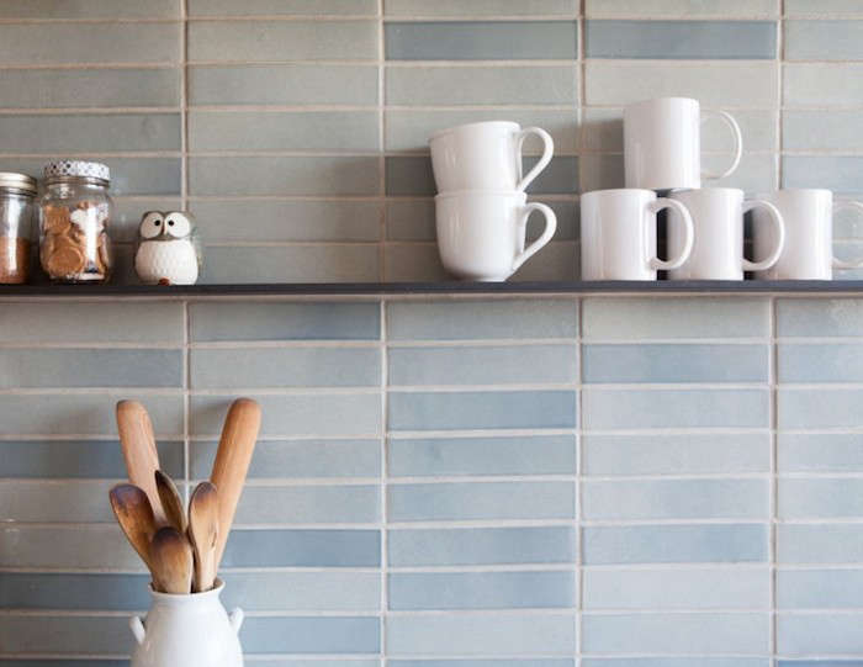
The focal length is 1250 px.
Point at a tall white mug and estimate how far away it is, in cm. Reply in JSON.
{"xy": [485, 157], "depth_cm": 125.2}
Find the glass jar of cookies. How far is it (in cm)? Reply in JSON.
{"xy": [75, 222], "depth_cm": 125.4}
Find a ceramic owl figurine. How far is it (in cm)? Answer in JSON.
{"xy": [168, 249], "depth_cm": 126.0}
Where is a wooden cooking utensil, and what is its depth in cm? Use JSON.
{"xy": [233, 464], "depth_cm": 127.7}
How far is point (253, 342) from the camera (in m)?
1.34
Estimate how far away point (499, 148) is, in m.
1.25
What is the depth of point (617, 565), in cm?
134.8
